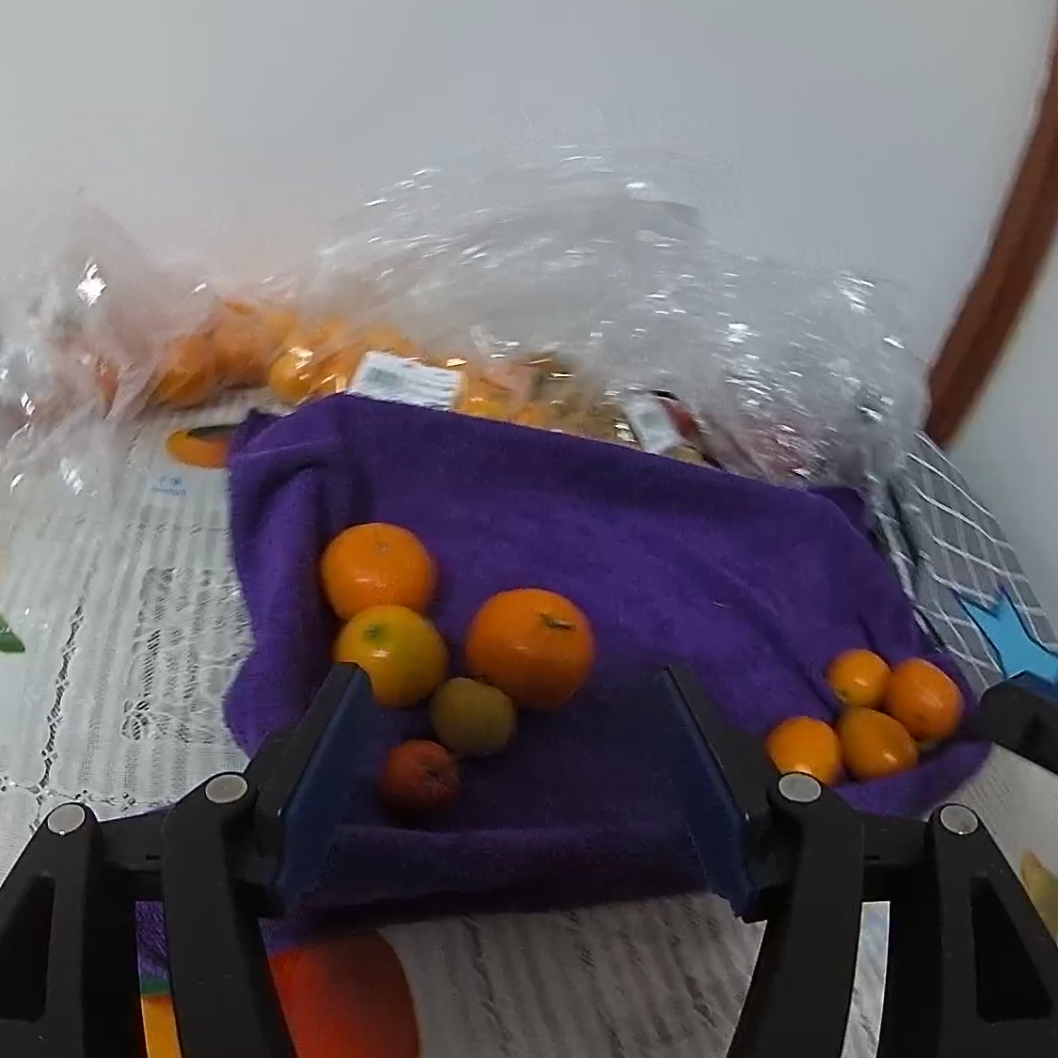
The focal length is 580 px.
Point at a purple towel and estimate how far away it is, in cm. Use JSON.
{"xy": [616, 532], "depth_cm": 29.9}
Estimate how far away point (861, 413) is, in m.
0.363
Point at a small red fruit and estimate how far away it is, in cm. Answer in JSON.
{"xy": [419, 779], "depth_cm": 14.4}
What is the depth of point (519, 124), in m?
0.321
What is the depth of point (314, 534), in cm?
19.3
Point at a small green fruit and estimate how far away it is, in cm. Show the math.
Position in the image: (473, 713)
Edges: (438, 687), (504, 748)
Size in pixels = sqrt((504 - 438)^2 + (748 - 687)^2) = 90 px
Actual size: about 2.7 cm
Depth = focal length * actual size / size in pixels = 580 * 2.7 / 90 = 17.4 cm
